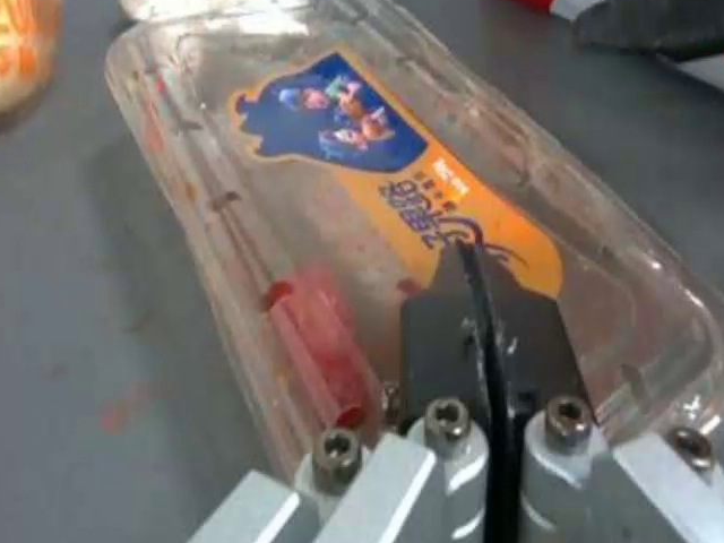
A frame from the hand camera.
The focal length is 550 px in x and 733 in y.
Is the surface at <136, 172> nearer than 50 cm to the camera or not? Return a boolean. True
Estimate the distance between the camera and the surface at <519, 135>. Tell me briefly. Roughly 25.4 cm from the viewpoint.
Depth estimate for the surface at <489, 516>, please. Tell me briefly. The depth is 10.1 cm.
Please determine whether the surface at <649, 353> is closer to the camera than the surface at <0, 101>. Return a boolean. True
Tell me if the surface at <76, 67> is nearer to the camera than 20 cm. Return a boolean. False
What's the depth of the surface at <569, 425> in this frame? Tell me briefly. 9.0 cm, roughly.
Using depth, how far is the surface at <519, 135> from the surface at <0, 101>? Tell me briefly. My estimate is 22.0 cm.
